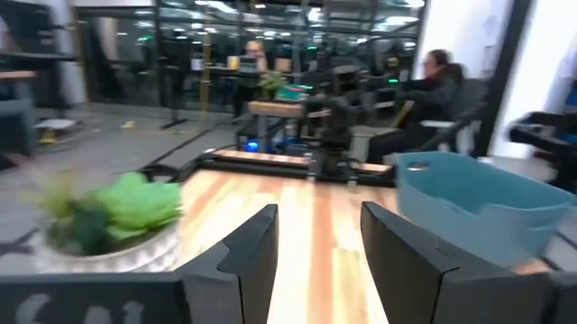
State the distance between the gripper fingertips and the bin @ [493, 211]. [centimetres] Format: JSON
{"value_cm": 44.1}
